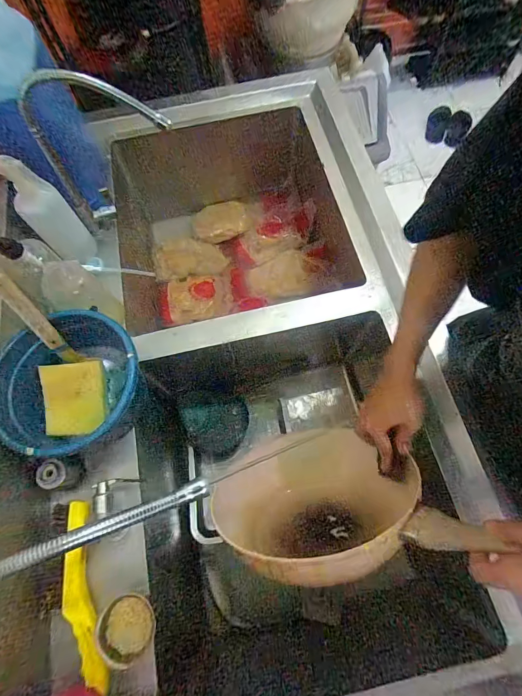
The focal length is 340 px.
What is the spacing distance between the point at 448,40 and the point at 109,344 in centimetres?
241.1

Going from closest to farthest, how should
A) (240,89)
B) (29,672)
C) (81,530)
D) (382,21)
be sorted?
(81,530)
(29,672)
(240,89)
(382,21)

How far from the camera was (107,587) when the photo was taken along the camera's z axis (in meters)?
0.470

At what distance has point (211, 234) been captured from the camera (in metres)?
0.951

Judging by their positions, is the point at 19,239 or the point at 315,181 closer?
the point at 19,239

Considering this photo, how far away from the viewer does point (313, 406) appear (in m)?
0.843

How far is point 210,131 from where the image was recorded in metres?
0.799

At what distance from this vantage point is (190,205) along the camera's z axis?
0.986m

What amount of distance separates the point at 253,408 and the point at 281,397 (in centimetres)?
7.6

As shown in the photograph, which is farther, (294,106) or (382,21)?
(382,21)

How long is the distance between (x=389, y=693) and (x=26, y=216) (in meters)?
0.848

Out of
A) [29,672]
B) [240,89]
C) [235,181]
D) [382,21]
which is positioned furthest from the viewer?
[382,21]

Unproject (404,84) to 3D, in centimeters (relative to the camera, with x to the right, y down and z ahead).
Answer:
(83.0, -152.0, 195.4)

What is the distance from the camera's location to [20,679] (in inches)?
16.24

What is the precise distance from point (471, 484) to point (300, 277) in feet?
1.953

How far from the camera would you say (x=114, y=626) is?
0.435 meters

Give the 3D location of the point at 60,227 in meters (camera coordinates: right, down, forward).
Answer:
(-0.349, -0.209, 0.587)

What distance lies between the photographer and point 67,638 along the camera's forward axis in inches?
17.73

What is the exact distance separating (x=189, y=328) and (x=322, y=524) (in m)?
0.390

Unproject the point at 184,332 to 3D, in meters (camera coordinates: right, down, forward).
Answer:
(-0.135, -0.028, 0.597)

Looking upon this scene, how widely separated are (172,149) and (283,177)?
0.307 metres

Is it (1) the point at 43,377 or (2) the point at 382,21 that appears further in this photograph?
(2) the point at 382,21

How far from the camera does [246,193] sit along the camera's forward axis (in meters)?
0.990
